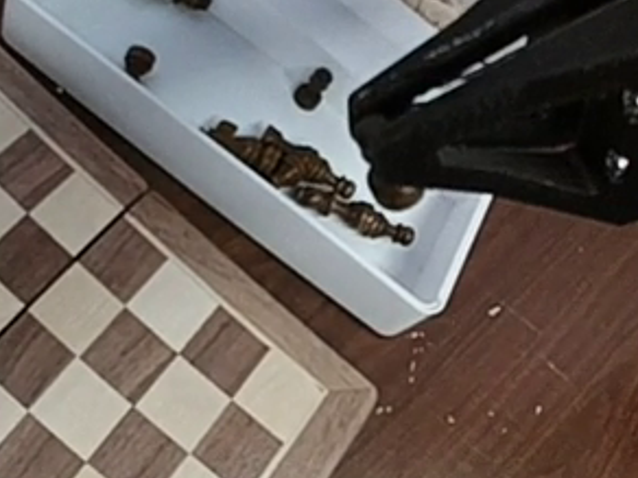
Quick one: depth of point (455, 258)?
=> The depth is 14.7 inches.
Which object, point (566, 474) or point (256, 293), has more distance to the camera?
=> That's point (566, 474).
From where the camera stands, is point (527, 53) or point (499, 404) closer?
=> Point (527, 53) is in front.
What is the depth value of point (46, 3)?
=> 14.4 inches or so.
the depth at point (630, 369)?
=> Roughly 18.1 inches from the viewpoint.
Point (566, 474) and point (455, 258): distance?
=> It's about 6.0 inches.
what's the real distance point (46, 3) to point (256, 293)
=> My estimate is 7.7 inches.
